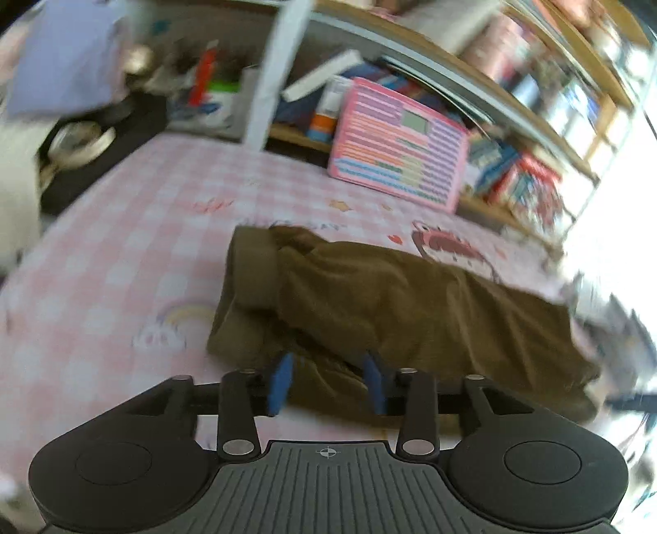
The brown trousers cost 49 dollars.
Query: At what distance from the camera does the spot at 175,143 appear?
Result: 453 millimeters
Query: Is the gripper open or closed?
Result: It is open.
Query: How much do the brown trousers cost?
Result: The brown trousers cost 49 dollars.
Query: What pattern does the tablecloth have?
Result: Pink and white checks with cartoon pictures.
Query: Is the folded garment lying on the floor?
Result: No, it's on a table.
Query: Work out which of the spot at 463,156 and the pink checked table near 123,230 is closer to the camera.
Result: The pink checked table near 123,230
